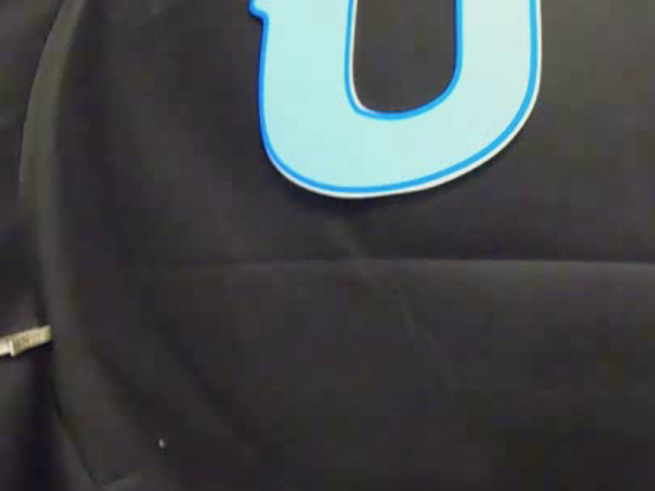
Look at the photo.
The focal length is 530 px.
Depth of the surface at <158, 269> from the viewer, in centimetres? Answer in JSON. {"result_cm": 62.8}
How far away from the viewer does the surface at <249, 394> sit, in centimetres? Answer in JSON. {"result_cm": 56.9}
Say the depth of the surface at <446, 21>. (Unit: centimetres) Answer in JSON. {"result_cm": 43.0}
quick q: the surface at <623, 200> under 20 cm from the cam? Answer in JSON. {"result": false}
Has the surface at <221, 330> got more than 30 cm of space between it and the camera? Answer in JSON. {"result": true}
